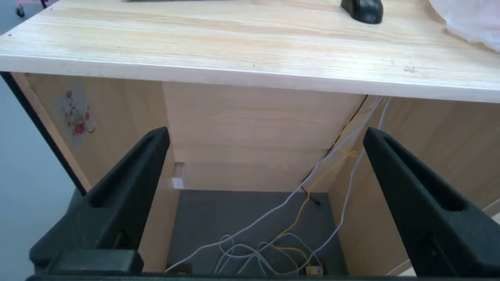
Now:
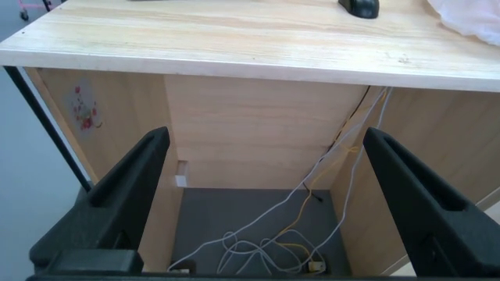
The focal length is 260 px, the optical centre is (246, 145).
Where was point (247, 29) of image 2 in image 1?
[246, 33]
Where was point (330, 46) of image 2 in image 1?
[333, 53]
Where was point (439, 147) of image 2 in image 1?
[440, 154]
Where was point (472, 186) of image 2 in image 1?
[474, 194]
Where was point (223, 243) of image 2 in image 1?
[219, 246]
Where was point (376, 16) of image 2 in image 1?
[380, 21]
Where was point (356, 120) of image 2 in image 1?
[356, 124]
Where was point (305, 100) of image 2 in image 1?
[305, 103]
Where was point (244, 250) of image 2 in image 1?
[241, 254]
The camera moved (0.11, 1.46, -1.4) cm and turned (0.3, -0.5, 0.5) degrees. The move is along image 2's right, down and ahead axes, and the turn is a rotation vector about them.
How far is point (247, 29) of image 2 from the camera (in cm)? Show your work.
Match in image 1: (246, 33)
Lens distortion: small
Without the rotation = (246, 33) rotated by (-0.3, 0.5, -0.5) degrees = (247, 35)
Disparity in y = 35 − 29 = 6 px, too small to triangulate
Estimated depth ≈ 36.7 cm
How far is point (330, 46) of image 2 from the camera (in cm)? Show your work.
Match in image 1: (333, 53)
Lens distortion: small
Without the rotation = (333, 53) rotated by (-0.3, 0.5, -0.5) degrees = (335, 53)
Disparity in y = 53 − 46 = 7 px, too small to triangulate
Estimated depth ≈ 34.5 cm
